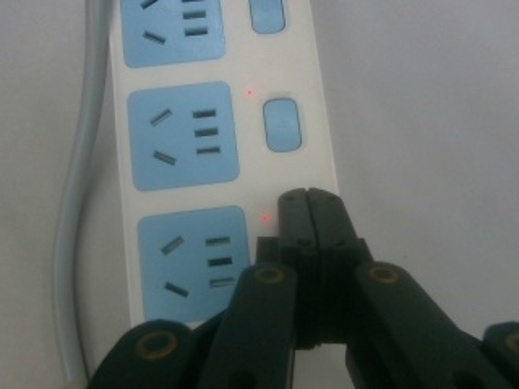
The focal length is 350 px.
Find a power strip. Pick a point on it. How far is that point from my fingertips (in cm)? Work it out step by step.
Where the fingertips would meet: at (302, 221), depth ≈ 11.2 cm
Power strip: at (224, 135), depth ≈ 11.4 cm
Ahead = object depth - fingertip depth = 11.4 - 11.2 = 0.2 cm
Right of the fingertips ≈ -2.5 cm
Down from the fingertips ≈ -2.8 cm
Straight-line distance = √(ahead² + right² + down²) = √(0.2² + (-2.5)² + (-2.8)²) = 3.8 cm
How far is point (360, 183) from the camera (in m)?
0.143
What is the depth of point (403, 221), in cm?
14.1
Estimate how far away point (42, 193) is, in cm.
13.9
